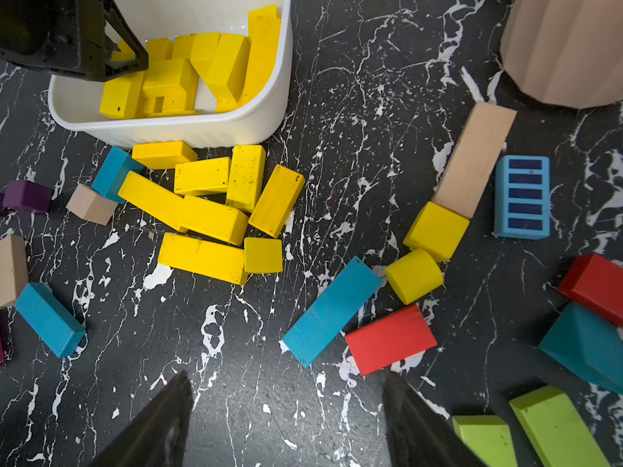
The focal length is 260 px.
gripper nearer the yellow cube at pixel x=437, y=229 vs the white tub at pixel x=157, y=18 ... the yellow cube
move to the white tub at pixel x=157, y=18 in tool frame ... 15 cm left, 16 cm up and 31 cm forward
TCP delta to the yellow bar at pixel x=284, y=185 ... 1 cm left, 2 cm up and 17 cm forward
